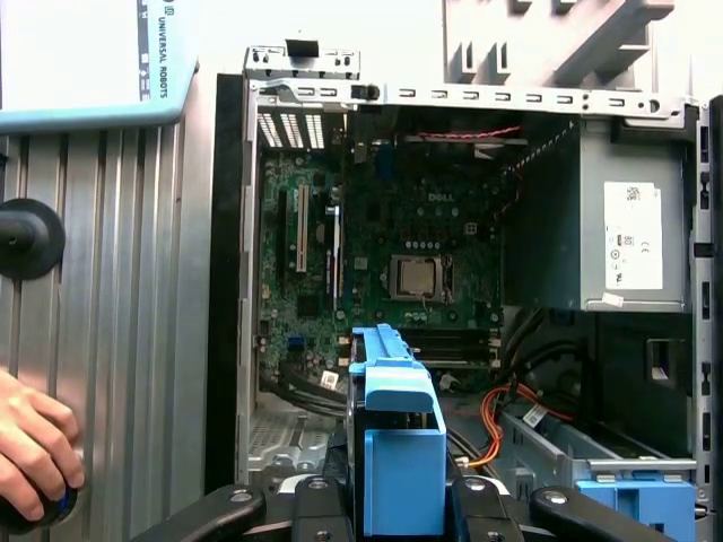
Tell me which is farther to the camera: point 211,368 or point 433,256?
point 433,256

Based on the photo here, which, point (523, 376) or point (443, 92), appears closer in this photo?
point (443, 92)

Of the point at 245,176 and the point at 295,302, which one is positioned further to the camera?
the point at 295,302

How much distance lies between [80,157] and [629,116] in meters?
0.504

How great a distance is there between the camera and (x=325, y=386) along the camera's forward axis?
37.8 cm

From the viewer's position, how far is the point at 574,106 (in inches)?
12.07

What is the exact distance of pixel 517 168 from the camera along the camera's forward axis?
0.437 m

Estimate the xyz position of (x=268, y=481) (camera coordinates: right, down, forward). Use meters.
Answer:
(-0.064, 0.140, 0.304)

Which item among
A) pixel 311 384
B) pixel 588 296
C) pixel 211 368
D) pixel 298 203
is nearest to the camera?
pixel 211 368

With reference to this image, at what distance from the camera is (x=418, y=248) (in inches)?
17.80

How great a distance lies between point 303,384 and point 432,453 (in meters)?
0.286

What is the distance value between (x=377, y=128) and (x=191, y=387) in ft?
1.039

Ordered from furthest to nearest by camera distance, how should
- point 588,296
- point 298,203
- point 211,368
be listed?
point 298,203
point 588,296
point 211,368

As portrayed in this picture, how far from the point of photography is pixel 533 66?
0.480 meters

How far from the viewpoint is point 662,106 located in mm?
310

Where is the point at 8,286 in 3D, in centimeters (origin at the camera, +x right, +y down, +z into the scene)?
(-36.3, 1.0, 45.3)

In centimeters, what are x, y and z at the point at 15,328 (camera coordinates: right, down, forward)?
(-35.7, 5.3, 45.4)

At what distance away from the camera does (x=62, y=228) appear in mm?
456

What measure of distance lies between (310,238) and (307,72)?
158 mm

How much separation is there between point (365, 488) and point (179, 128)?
457mm

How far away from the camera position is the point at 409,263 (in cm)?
44.8

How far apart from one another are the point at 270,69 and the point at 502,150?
0.192m

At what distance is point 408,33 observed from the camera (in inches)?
18.95
